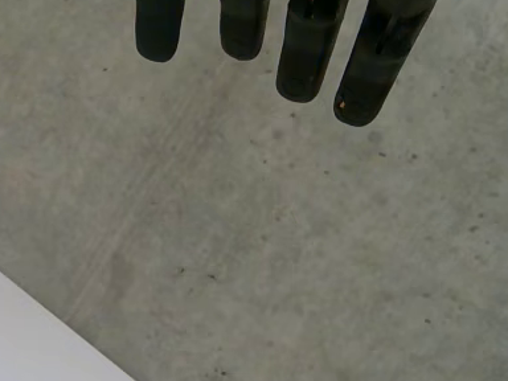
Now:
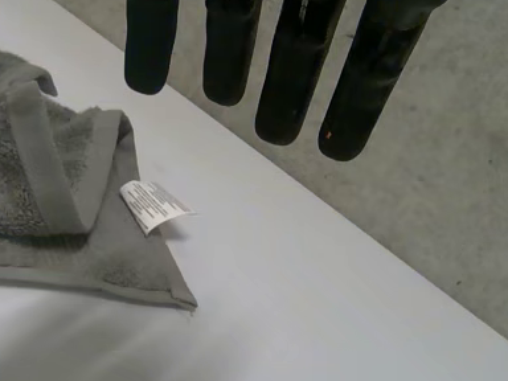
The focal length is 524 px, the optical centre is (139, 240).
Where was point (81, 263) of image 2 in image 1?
out of view
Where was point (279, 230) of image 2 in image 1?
out of view
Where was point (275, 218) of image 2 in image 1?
out of view
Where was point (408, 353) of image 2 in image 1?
out of view
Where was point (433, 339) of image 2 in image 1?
out of view
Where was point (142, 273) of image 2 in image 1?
out of view
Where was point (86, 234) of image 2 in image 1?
out of view
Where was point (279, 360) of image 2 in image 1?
out of view
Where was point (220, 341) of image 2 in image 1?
out of view
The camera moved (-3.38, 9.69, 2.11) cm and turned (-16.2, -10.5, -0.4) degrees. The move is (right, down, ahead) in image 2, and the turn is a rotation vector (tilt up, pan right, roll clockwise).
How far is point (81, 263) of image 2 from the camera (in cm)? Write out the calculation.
In image 1: out of view, so can't triangulate
Depth by eye: about 27.7 cm
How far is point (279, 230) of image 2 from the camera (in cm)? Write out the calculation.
In image 1: out of view, so can't triangulate
Depth by eye: about 48.2 cm
